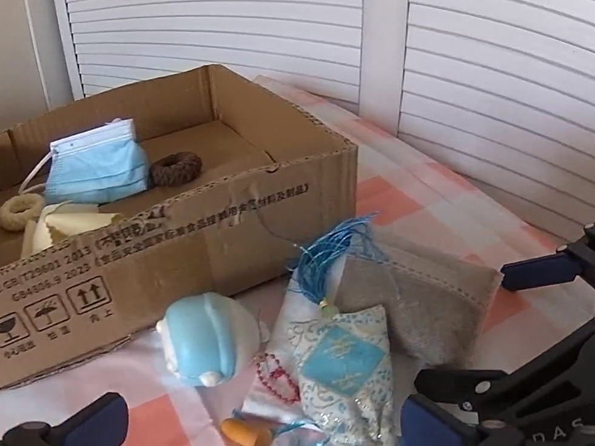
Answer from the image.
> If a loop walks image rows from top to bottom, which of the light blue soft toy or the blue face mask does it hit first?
the blue face mask
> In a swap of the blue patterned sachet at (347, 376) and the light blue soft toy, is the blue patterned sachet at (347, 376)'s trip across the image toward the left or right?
left
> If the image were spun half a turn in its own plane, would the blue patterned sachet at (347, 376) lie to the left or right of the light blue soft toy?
left
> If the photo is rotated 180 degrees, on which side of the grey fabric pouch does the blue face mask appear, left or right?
right
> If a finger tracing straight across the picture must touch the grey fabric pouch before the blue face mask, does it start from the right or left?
right
